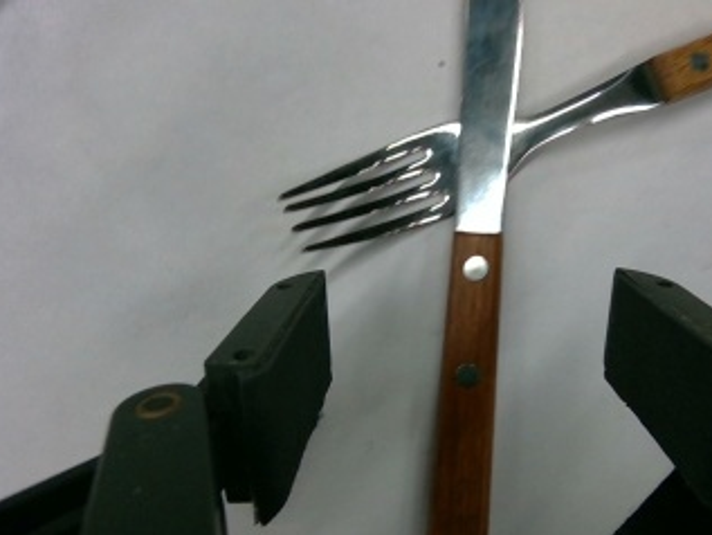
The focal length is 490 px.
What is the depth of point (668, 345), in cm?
8.0
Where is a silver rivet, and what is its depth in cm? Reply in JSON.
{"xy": [475, 264], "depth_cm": 12.9}
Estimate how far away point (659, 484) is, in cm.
13.9
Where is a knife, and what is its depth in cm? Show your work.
Location: (493, 41)
Edge pixels: (450, 267), (499, 271)
Span in the image = √((499 - 450)² + (271 - 267)²) = 49 px
Physical span ≈ 1.3 cm
Depth = focal length × physical span / span in the image = 490 × 1.3 / 49 = 13.0 cm
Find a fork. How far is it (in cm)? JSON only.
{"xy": [409, 165], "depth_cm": 13.2}
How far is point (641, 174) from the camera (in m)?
0.14
